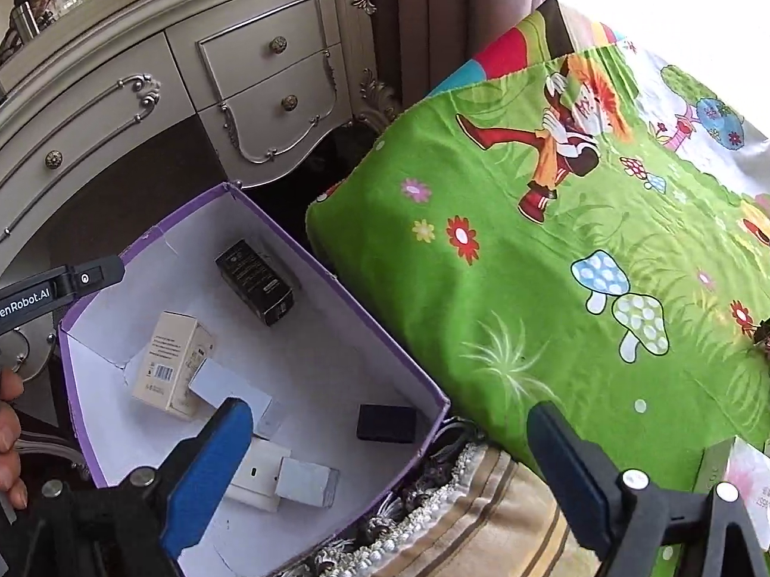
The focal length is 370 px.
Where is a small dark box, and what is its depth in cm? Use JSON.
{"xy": [388, 423], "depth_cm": 29.3}
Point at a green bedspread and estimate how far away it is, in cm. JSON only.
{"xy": [594, 285], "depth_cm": 24.7}
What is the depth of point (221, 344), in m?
0.36
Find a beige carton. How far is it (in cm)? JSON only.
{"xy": [171, 366], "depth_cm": 29.7}
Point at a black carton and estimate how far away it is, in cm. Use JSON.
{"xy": [254, 282], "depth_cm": 35.4}
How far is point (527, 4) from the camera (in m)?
0.40
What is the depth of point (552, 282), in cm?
24.8
